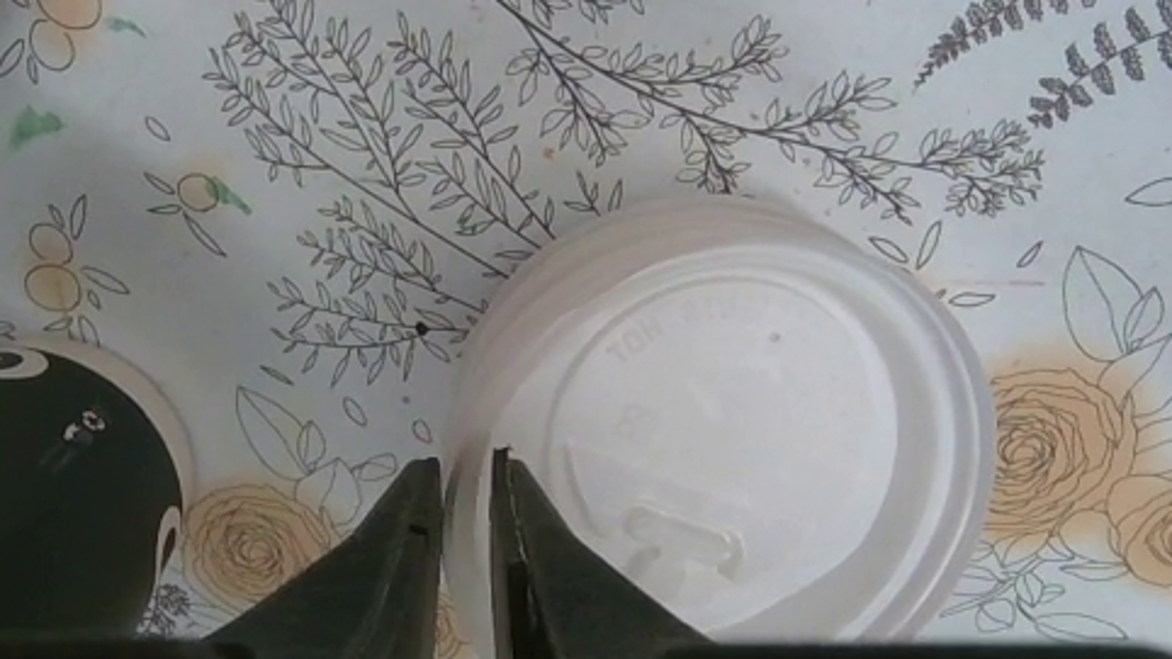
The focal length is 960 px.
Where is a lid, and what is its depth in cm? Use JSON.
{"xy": [750, 412], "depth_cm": 16.1}
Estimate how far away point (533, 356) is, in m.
0.154
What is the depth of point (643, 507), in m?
0.166
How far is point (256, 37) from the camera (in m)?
0.181
